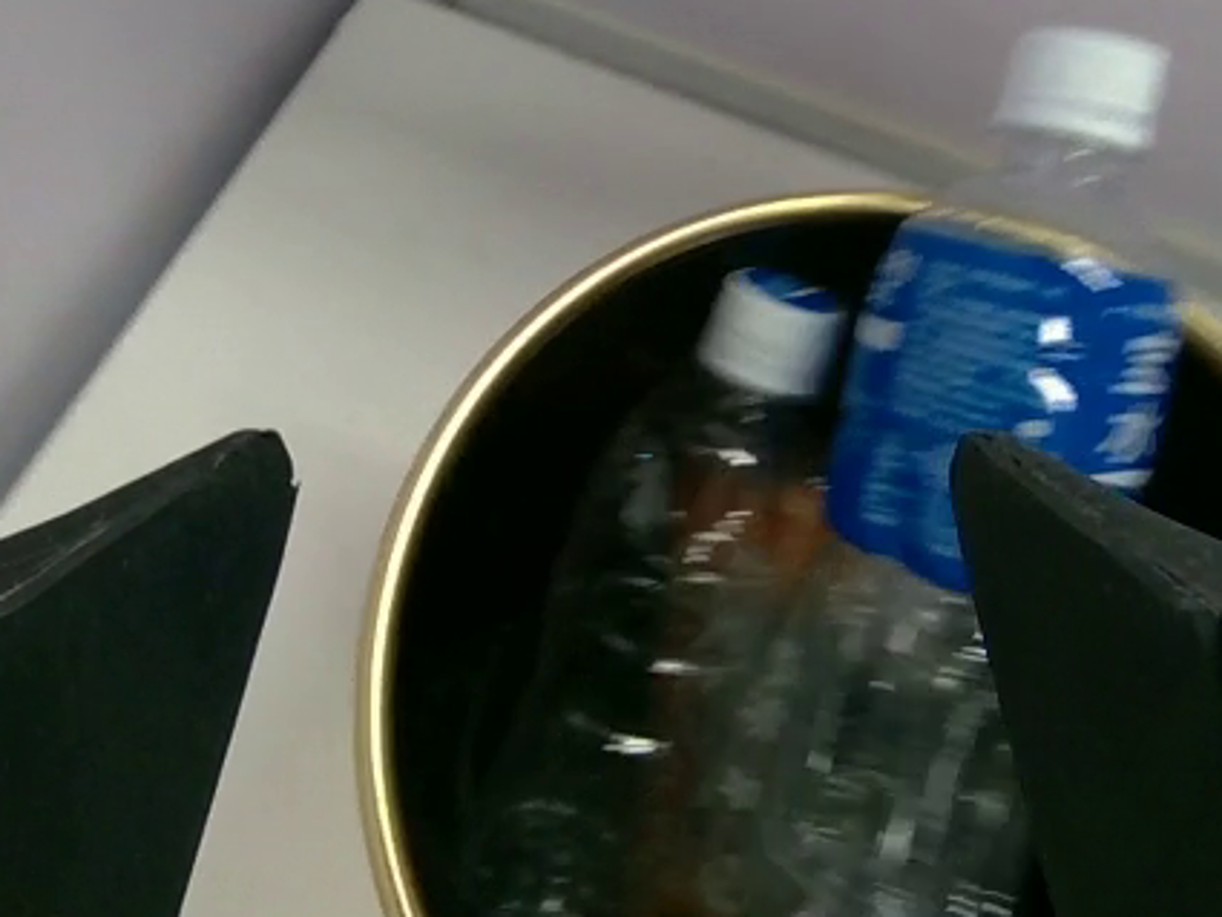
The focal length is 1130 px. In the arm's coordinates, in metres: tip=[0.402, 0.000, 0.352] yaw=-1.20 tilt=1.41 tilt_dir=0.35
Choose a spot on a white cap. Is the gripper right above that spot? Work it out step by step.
White cap: at (772, 334)
Where the gripper would land: (557, 796)
Offset right in the image ≈ 0.045 m
Offset up in the image ≈ 0.079 m
Image right, in the arm's axes = (cos(yaw), sin(yaw)) = (cos(-1.20), sin(-1.20)) = (0.362, -0.932)
Image up, in the arm's axes = (-sin(yaw), cos(yaw)) = (0.932, 0.362)
Move = offset right × image right + offset up × image up = 0.045 × (0.362, -0.932) + 0.079 × (0.932, 0.362) = (0.090, -0.013) m
Goal = tip + move = (0.402, 0.000) + (0.090, -0.013) = (0.492, -0.013) m
Length of the move = √(0.090² + (-0.013)²) = 0.091 m
Lined up (within 0.02 m)? 0.091 ≥ 0.02, so no
